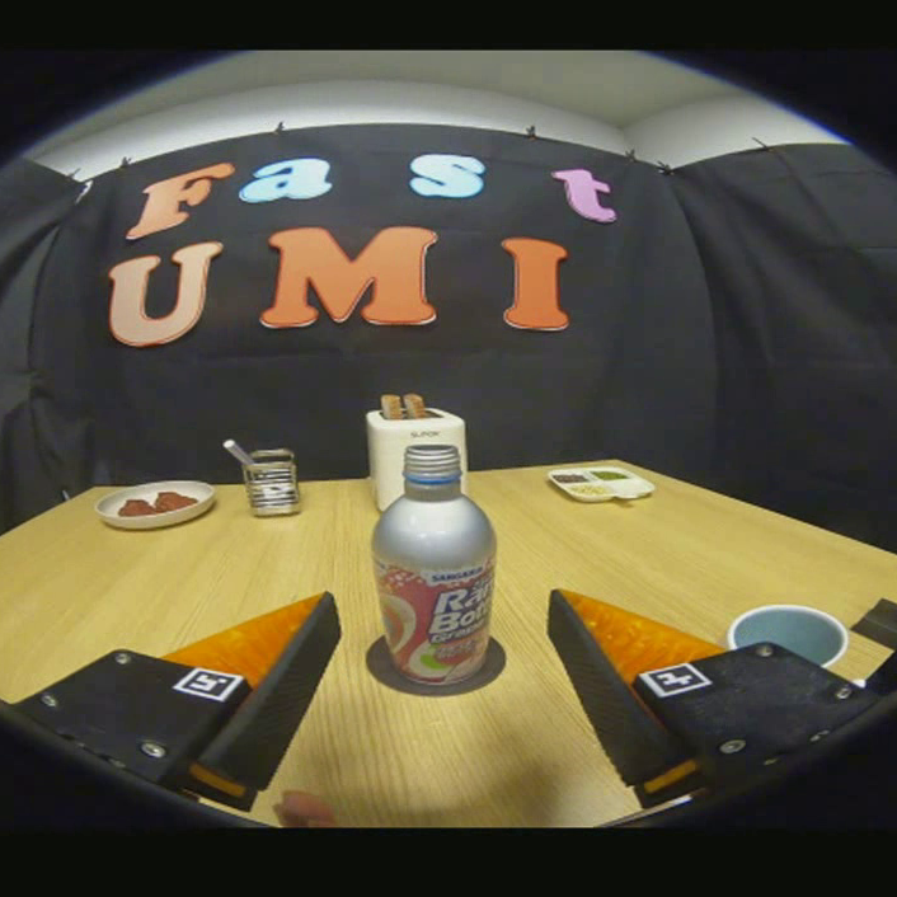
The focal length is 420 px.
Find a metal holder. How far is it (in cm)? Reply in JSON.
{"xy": [271, 480], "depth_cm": 51.4}
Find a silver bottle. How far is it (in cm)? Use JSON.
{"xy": [433, 569], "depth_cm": 18.4}
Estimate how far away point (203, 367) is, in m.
0.673
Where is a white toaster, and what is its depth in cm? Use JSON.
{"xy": [388, 455], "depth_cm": 52.0}
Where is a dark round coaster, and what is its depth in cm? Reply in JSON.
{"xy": [436, 687], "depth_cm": 21.4}
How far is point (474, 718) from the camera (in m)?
0.186
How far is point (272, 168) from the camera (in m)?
0.587
